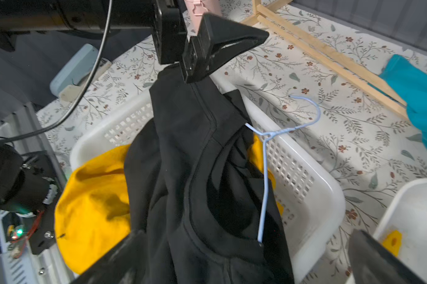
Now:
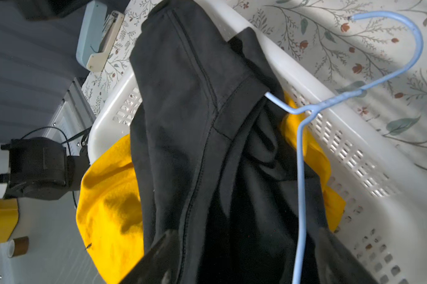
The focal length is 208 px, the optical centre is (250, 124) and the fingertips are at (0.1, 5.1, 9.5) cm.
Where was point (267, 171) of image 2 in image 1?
[241, 171]
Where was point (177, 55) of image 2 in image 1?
[187, 95]
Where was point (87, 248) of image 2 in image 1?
[59, 238]
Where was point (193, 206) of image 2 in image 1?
[193, 182]
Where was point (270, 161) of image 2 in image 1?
[242, 166]
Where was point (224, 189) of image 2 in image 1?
[215, 175]
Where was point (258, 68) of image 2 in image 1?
[241, 111]
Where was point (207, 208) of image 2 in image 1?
[206, 182]
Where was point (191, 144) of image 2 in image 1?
[193, 147]
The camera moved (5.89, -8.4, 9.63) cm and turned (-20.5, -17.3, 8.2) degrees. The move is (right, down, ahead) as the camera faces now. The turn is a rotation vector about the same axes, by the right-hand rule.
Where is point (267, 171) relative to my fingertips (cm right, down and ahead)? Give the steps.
Same point in image 1: (241, 171)
Lens distortion: small
Corrected for the turn = (241, 171) rotated by (20.5, 17.3, -8.2) degrees = (307, 92)
Shift in y = 92 - 171 = -79 px
Pixels from centre = 92 - 124 = -32 px
Depth = (focal length * move down - pixels from centre * move ahead) / shift = (208 * (-8.4) - (-32) * 9.63) / (-79) = (-1747.2 - (-308.16)) / (-79) = -1439.04 / (-79) = 18.2 cm
Right of the camera ~ 1.5 cm
Down from the camera ~ 3.9 cm
Offset = (right, down, depth) - fingertips = (1.5, 3.9, 18.2) - (0.1, 5.1, 9.5) = (1.4, -1.2, 8.7) cm
Between the fingers? no
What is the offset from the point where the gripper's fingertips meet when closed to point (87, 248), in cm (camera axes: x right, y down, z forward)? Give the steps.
Same point in image 1: (59, 238)
Lens distortion: small
Corrected for the turn = (59, 238) rotated by (20.5, 17.3, -8.2) degrees = (174, 158)
Shift in y = 158 - 248 = -90 px
Pixels from centre = 158 - 124 = 34 px
Depth = (focal length * move down - pixels from centre * move ahead) / shift = (208 * (-8.4) - 34 * 9.63) / (-90) = (-1747.2 - 327.42) / (-90) = -2074.62 / (-90) = 23.1 cm
Right of the camera ~ -18.1 cm
Down from the camera ~ 13.0 cm
Offset = (right, down, depth) - fingertips = (-18.1, 13.0, 23.1) - (0.1, 5.1, 9.5) = (-18.2, 7.9, 13.6) cm
Between the fingers? no
